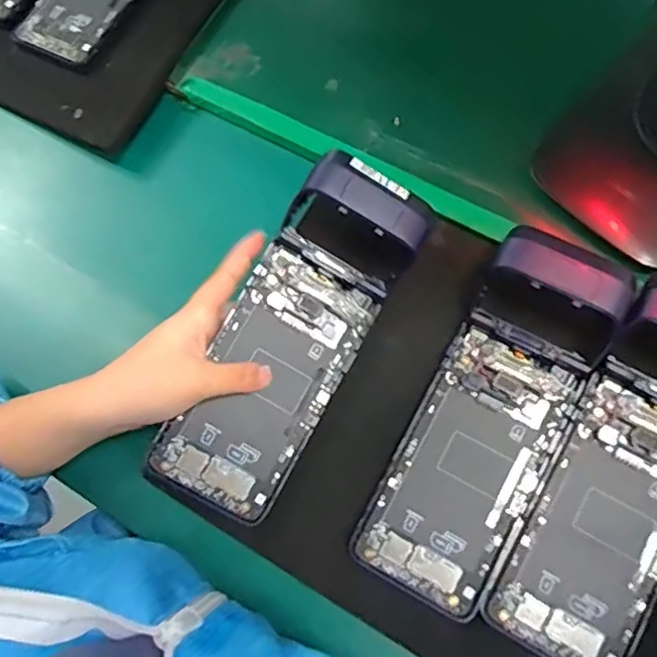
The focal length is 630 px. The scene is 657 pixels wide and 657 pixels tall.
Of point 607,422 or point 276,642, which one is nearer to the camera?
point 276,642

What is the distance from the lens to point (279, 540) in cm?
38.1

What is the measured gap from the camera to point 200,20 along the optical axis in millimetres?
486

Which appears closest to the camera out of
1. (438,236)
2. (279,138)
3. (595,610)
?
(595,610)

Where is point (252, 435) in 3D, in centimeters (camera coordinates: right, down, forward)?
(-4.6, 6.4, 38.2)

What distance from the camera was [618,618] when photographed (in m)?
0.345

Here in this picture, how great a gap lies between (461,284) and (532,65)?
0.561ft

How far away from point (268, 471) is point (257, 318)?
9.3cm

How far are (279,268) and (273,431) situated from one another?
101 mm

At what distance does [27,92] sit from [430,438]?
1.277 ft

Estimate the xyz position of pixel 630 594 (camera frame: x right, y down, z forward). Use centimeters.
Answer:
(16.6, 14.7, 34.8)

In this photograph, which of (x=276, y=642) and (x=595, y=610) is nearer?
(x=276, y=642)

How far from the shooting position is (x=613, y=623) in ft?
1.129

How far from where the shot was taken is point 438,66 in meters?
0.468

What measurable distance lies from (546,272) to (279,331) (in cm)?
16.2

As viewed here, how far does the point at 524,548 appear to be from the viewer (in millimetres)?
360

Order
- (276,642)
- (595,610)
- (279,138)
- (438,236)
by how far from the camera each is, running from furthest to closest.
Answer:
(279,138) → (438,236) → (595,610) → (276,642)

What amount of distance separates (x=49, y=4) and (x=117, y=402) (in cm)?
33.5

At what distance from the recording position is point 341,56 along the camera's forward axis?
47.8cm

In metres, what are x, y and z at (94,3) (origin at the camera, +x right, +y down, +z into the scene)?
(-0.178, -0.248, 0.482)

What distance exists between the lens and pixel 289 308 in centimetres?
38.8

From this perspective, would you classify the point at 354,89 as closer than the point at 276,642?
No

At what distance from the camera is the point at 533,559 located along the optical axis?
358 millimetres
